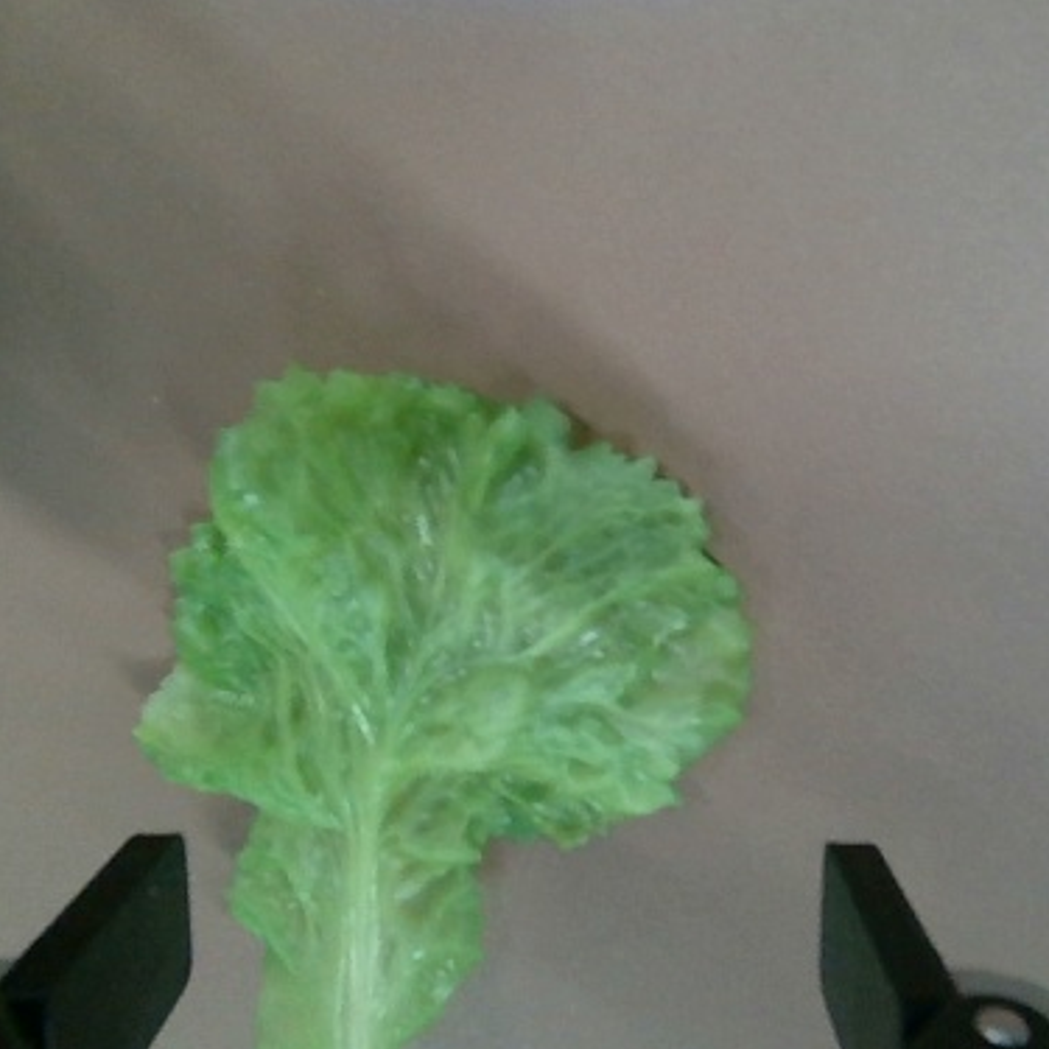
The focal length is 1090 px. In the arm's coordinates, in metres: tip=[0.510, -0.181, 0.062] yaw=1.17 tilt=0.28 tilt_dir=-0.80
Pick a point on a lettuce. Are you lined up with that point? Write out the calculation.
Lettuce: pixel (462, 628)
Going straight down, the gripper lands at: (554, 695)
Gap right in the picture ≈ -0.017 m
Gap up in the picture ≈ 0.014 m
Picture right, in the arm's axes = (cos(yaw), sin(yaw)) = (cos(1.17), sin(1.17)) = (0.390, 0.921)
Picture up, in the arm's axes = (-sin(yaw), cos(yaw)) = (-0.921, 0.390)
Move = gap right × picture right + gap up × picture up = -0.017 × (0.390, 0.921) + 0.014 × (-0.921, 0.390) = (-0.020, -0.010) m
Target = tip + move = (0.510, -0.181) + (-0.020, -0.010) = (0.490, -0.191) m
Length of the move = √((-0.020)² + (-0.010)²) = 0.022 m
Lined up (within 0.02 m)? 0.022 ≥ 0.02, so no
